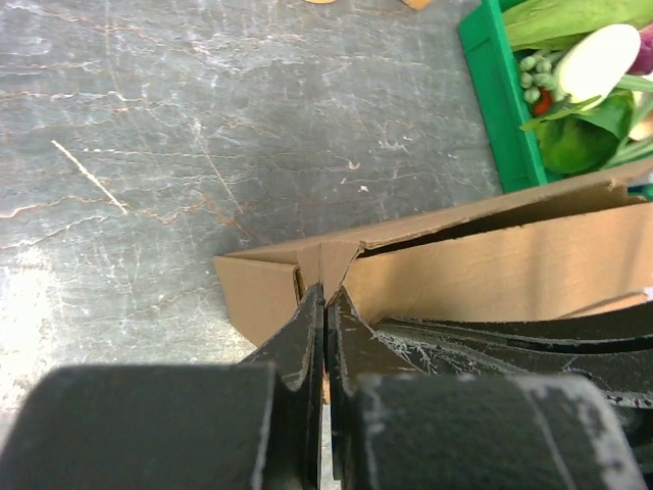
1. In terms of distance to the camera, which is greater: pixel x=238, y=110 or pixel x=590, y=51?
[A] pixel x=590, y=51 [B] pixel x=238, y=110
A
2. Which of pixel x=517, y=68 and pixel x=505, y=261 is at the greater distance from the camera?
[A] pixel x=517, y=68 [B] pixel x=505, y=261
A
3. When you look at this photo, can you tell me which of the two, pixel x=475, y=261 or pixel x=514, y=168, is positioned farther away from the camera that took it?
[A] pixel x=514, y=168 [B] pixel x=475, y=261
A
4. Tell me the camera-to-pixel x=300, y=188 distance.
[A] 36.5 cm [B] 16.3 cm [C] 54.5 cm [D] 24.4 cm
A
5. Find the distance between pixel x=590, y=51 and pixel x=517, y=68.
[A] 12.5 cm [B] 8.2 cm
B
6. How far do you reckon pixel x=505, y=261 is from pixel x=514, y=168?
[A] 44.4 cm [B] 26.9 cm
B
